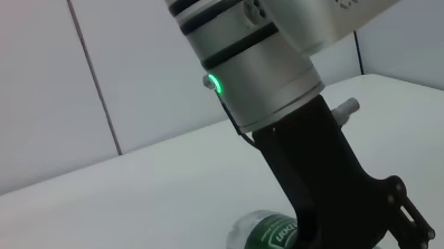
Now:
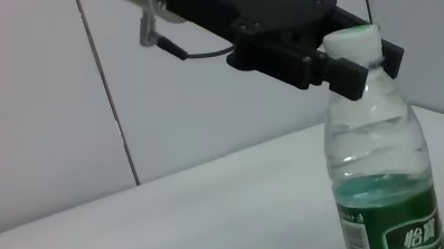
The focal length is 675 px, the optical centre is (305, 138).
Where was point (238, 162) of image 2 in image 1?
[219, 132]
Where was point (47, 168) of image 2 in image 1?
[29, 138]
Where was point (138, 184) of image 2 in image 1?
[119, 154]
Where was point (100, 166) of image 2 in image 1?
[81, 137]
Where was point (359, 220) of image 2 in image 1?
moved
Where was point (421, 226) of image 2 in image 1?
moved
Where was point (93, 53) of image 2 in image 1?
[73, 23]
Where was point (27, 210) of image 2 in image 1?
[9, 180]
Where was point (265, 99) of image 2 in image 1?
hidden
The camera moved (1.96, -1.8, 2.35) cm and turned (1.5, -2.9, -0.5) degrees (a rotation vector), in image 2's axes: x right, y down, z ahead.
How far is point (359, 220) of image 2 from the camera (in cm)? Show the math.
Match in image 1: it moved, so can't triangulate
Depth by eye ~ 40.1 cm
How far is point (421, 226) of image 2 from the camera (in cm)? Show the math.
Match in image 1: it moved, so can't triangulate
Depth by eye ~ 40.1 cm
